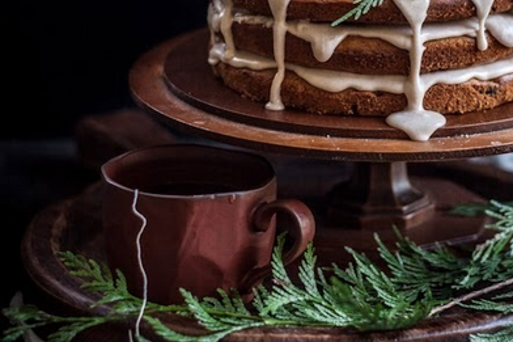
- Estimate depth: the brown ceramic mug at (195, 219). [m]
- 0.999 meters
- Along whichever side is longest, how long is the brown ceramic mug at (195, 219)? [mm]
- 114 millimeters
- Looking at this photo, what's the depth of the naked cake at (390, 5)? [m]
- 1.030 meters
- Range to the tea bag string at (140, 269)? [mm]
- 1009 millimeters
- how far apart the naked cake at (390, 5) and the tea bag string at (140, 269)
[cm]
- 19.8 centimeters
